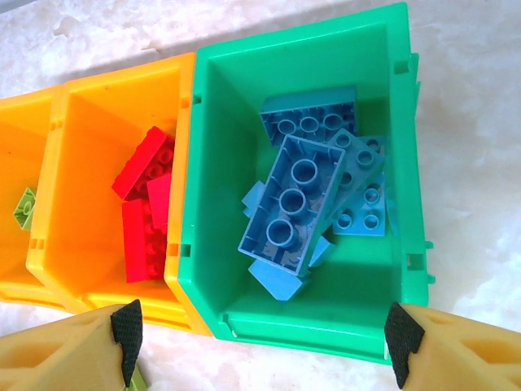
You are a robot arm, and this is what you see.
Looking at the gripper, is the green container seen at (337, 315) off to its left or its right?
Looks like right.
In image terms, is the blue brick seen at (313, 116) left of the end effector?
no
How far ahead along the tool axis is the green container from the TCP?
The green container is 6.8cm ahead.
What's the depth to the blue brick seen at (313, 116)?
Somewhere near 21.4cm.
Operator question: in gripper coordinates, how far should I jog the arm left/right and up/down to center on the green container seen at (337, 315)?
Move 4.4cm right and 6.8cm down.
